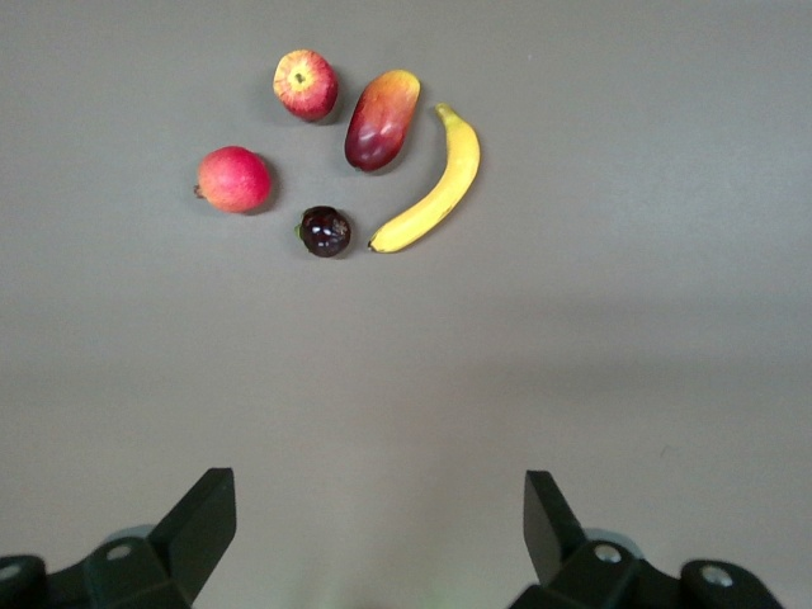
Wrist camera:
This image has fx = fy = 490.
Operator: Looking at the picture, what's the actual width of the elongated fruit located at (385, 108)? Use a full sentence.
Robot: The estimated width of the elongated fruit located at (385, 108) is 6.2 cm.
